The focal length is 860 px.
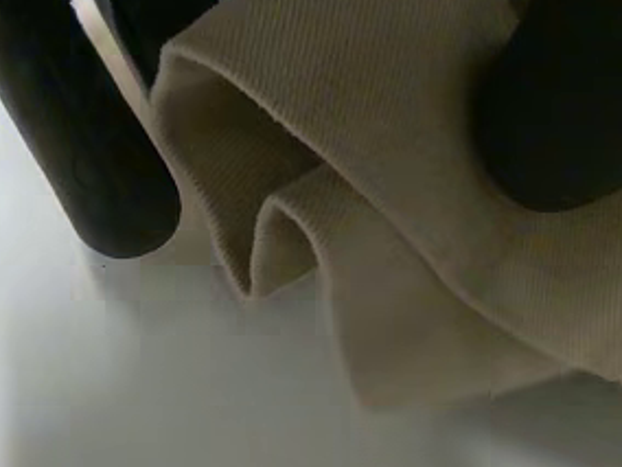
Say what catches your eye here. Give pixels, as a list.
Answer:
- rolled hem (309, 220)

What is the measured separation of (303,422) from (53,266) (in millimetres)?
132

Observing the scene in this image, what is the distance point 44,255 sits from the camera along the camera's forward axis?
0.356 meters

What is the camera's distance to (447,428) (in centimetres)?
27.2

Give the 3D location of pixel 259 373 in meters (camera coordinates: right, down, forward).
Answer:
(-0.018, 0.049, 0.298)

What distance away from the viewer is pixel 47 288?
1.122 ft

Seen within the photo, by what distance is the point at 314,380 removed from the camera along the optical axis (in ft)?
0.961

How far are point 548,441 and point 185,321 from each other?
0.136 m

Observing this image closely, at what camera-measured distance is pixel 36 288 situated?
0.343m

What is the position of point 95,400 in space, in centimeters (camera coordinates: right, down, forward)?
(-7.4, 5.7, 29.9)

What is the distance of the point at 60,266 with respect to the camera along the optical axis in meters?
0.351

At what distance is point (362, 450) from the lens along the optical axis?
27.1 centimetres

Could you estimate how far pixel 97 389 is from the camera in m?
0.302
